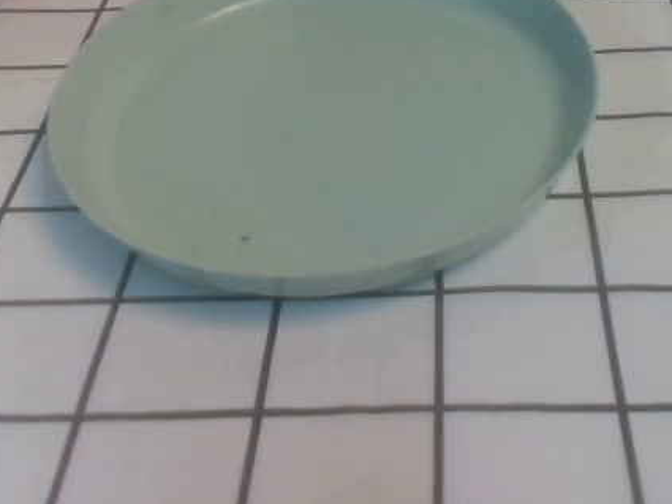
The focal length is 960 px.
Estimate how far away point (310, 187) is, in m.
0.324
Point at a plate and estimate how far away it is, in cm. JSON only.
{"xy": [312, 119], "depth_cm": 35.1}
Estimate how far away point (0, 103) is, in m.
0.380
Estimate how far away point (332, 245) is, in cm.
30.4
